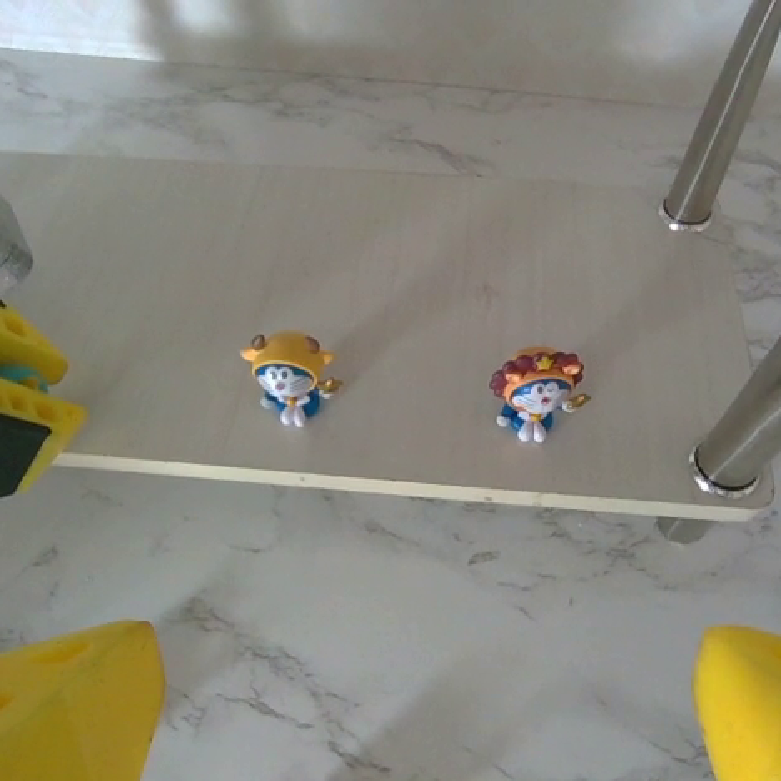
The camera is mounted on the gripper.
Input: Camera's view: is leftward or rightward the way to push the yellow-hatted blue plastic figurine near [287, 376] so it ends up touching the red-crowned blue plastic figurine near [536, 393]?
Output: rightward
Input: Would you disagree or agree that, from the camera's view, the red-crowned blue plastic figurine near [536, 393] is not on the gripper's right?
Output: disagree
